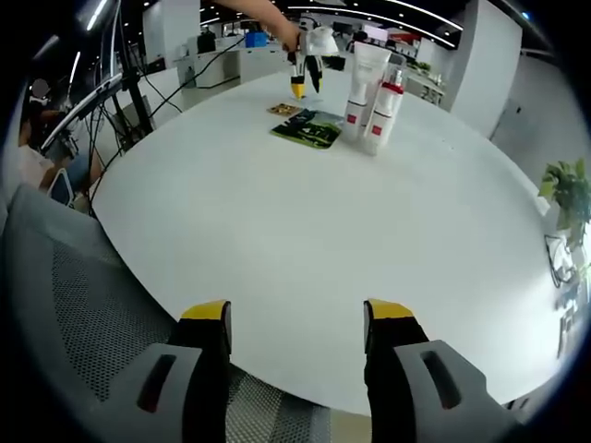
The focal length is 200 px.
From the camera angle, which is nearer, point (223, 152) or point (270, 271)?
point (270, 271)

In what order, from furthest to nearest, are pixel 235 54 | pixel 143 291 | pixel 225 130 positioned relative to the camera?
pixel 235 54 → pixel 225 130 → pixel 143 291

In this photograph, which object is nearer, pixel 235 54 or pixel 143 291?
pixel 143 291

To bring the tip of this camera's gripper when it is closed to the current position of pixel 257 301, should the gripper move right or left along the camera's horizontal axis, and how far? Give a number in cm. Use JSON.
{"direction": "left", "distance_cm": 4.8}

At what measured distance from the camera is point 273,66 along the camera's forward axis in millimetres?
2048

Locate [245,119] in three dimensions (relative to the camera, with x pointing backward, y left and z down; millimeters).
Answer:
(-370, 111, -209)

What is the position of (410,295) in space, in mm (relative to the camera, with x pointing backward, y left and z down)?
(-169, -119, 83)

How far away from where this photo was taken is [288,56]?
1.109 ft

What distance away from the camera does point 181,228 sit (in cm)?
20.5

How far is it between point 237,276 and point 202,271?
0.038m

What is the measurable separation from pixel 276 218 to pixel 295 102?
1.197 feet

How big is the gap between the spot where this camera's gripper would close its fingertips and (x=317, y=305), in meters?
0.045

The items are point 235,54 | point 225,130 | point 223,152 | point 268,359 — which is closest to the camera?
point 268,359

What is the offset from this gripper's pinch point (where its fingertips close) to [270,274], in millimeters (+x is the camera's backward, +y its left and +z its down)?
(-53, 37, -1)

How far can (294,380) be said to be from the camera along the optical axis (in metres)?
0.121

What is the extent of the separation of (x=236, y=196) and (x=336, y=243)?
13.4cm

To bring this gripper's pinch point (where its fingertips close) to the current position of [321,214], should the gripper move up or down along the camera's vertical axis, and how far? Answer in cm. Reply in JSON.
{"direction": "up", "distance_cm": 5.9}

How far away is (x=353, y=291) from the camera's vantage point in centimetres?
17.3

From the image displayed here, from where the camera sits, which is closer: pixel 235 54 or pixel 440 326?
pixel 440 326

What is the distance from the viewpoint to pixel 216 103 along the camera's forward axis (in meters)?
0.439

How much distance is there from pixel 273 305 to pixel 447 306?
0.196 meters

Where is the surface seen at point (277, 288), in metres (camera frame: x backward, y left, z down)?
(-0.173, 0.018, 0.066)

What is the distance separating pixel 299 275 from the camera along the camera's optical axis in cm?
18.2

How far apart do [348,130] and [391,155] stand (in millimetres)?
94

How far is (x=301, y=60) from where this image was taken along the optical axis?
0.339 metres

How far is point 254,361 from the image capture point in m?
0.129

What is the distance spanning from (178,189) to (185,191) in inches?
0.54
